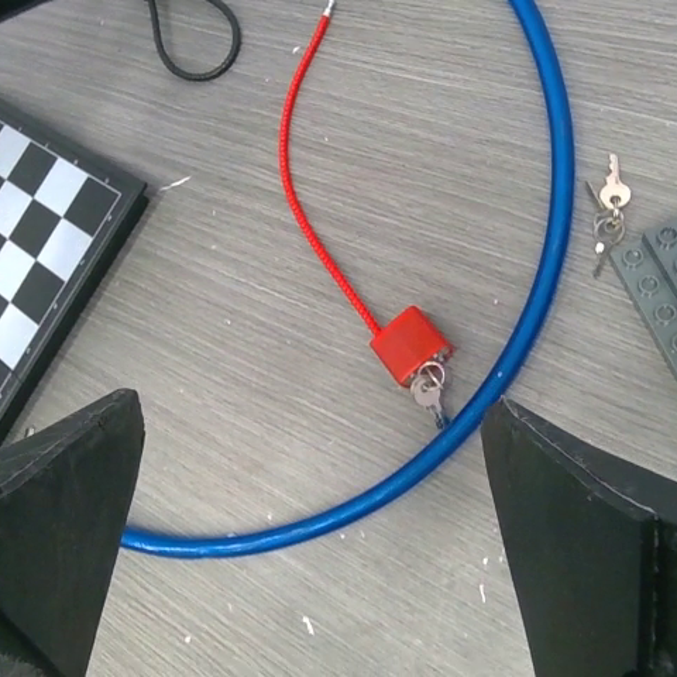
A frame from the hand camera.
Q: Compared with 60mm, is the small red lock wider? (Y/N)
A: N
Q: In this image, would the key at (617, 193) be right or left of the small red lock?
A: Right
Q: Given that the black-and-white chessboard at (14, 212) won't move, must the small red lock go left or right to reach it?
A: Left
Q: In image coordinates, must the small red lock move up or down to reach the black-and-white chessboard at (14, 212)?
A: Up
Q: Please state whether the key is down or up from the small red lock in the image frame.
A: Up
